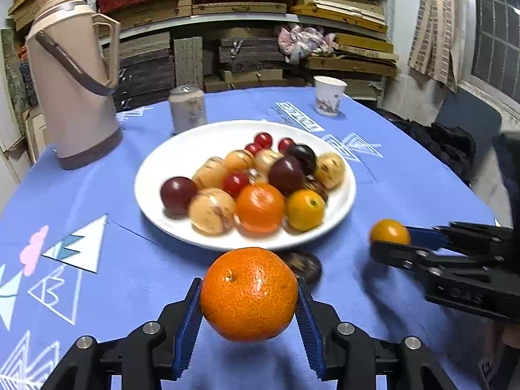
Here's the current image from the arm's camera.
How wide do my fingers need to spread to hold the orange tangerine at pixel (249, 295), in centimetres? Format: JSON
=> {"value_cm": 4.6}
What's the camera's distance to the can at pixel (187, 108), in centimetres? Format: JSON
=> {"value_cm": 35.5}
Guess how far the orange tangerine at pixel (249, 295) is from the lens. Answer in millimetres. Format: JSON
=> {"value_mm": 94}
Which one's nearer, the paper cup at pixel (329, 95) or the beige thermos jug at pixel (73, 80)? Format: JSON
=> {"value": "beige thermos jug"}
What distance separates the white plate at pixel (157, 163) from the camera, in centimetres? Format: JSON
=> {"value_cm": 28.3}
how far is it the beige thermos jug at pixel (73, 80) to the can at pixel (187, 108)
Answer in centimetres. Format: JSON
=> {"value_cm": 22.1}
